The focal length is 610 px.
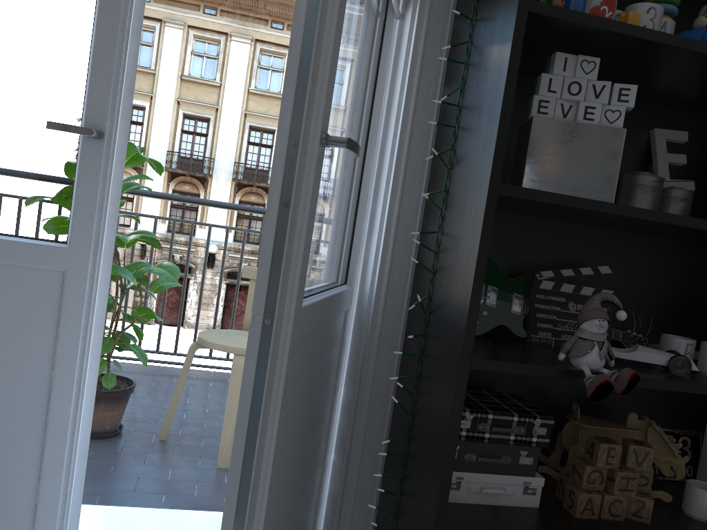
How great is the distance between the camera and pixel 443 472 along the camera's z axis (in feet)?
3.46

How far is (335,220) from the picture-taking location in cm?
121

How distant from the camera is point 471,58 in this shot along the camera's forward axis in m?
1.20

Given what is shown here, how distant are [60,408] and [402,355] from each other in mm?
801

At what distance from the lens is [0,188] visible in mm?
1372

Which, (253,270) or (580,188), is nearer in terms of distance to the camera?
(580,188)

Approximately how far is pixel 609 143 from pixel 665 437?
0.66 meters

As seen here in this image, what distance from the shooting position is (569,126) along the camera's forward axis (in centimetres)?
110

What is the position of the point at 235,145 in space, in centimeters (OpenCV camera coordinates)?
(-445, -466, 2299)

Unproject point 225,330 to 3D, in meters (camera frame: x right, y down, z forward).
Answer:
(-0.55, 0.26, 2.62)

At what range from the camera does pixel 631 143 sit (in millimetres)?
1439

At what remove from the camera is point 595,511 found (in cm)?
120

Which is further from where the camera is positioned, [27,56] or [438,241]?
[27,56]

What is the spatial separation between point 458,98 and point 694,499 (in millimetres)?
968

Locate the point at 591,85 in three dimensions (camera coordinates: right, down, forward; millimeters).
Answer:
(429, -334, 1105)

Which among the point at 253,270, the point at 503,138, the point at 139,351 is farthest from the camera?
the point at 253,270

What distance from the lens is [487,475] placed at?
3.89 feet

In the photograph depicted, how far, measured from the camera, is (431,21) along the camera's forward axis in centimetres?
135

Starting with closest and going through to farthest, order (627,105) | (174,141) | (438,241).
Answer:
(627,105), (438,241), (174,141)

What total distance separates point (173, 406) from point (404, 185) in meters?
1.53

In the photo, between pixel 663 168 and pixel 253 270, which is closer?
pixel 663 168

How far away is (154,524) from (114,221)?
0.88m

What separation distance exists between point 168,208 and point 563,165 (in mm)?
22953
